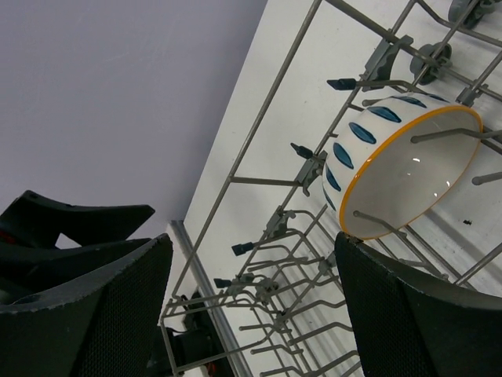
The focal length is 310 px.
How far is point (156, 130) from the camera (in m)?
0.586
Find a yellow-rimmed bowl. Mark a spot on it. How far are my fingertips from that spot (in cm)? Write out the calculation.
Where the fingertips would meet: pixel (254, 230), depth ≈ 14.9 cm
Yellow-rimmed bowl: pixel (380, 176), depth ≈ 19.5 cm
Forward = object depth − fingertip depth = 19.5 − 14.9 = 4.6 cm
Right of the fingertips ≈ 7.9 cm
Down from the fingertips ≈ -2.9 cm
Total distance = √(forward² + right² + down²) = √(4.6² + 7.9² + (-2.9)²) = 9.6 cm
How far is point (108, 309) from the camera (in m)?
0.080
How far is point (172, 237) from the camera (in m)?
0.723
